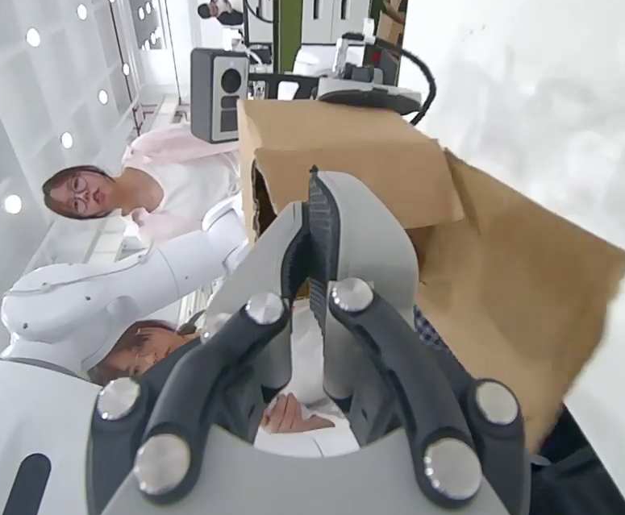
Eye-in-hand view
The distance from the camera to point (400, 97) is 20 cm.
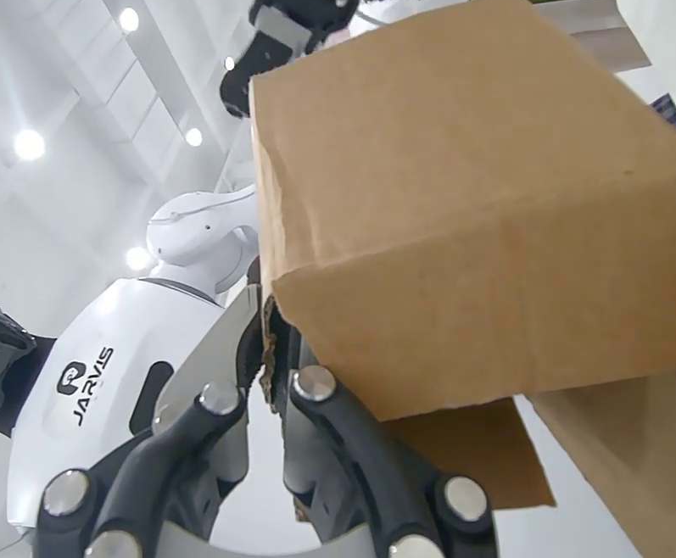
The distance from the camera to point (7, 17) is 317 cm.
